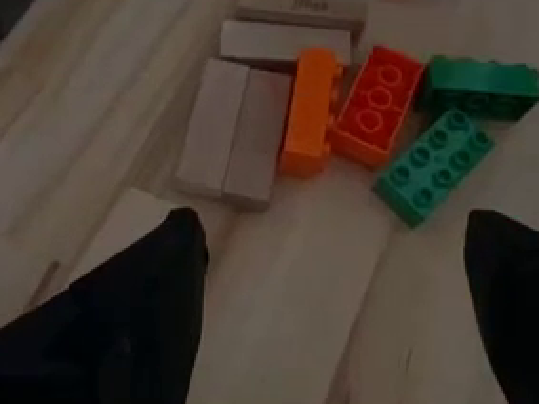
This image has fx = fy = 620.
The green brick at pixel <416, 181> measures 32 mm across.
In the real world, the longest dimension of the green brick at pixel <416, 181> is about 65 mm.
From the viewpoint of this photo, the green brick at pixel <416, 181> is 322 mm away.
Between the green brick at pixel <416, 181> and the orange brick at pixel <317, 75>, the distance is 76 mm.
